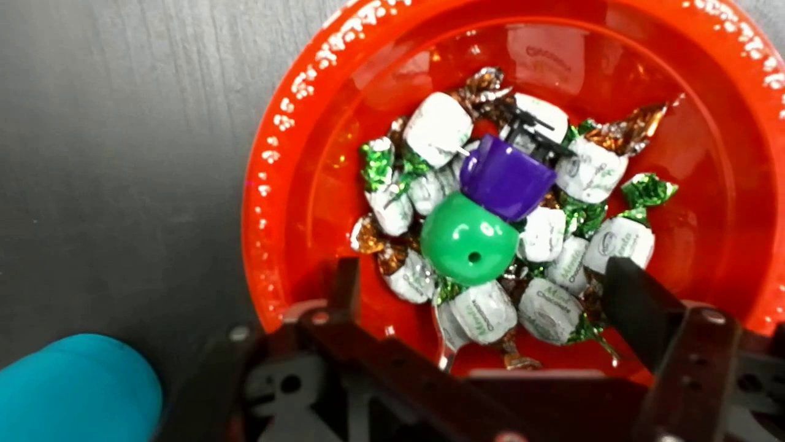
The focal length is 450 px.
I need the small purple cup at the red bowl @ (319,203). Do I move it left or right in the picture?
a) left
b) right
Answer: a) left
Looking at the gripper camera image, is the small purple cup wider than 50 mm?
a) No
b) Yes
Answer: a) No
